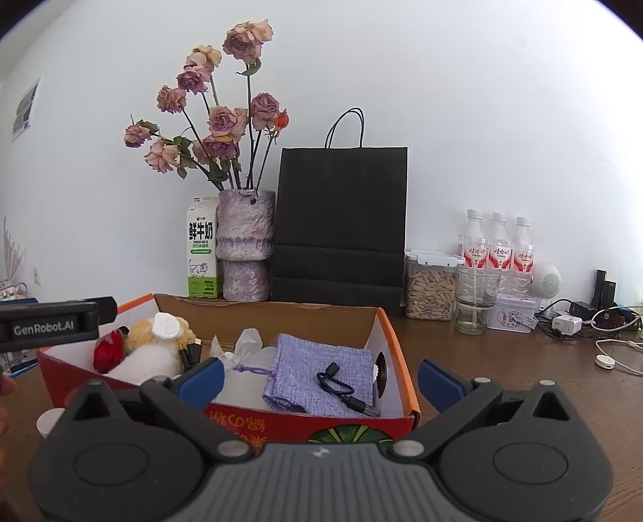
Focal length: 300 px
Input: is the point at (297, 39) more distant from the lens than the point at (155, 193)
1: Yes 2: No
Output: 2
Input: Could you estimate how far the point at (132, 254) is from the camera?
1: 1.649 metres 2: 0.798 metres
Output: 2
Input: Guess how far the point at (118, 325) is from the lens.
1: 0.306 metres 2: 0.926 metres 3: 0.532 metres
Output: 1
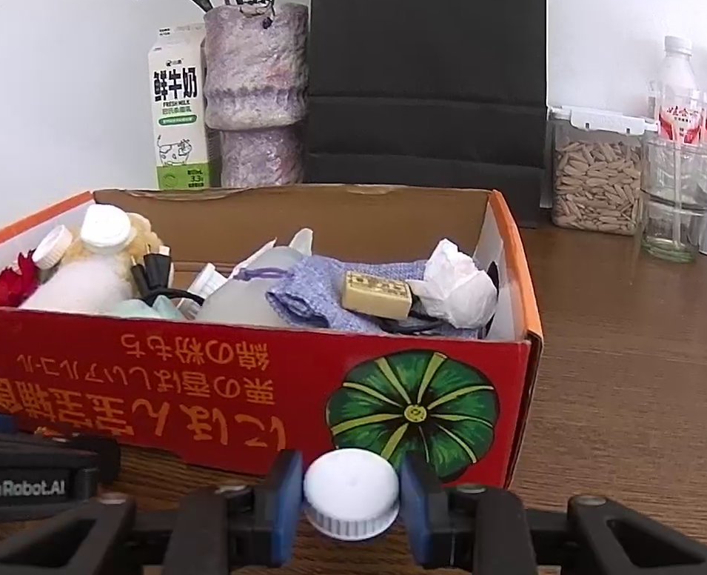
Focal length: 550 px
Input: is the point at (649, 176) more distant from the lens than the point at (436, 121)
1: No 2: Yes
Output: 1
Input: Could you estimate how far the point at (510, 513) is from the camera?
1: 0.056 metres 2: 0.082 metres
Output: 2
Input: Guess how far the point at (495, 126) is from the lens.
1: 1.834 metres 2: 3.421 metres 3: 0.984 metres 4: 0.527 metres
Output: 4
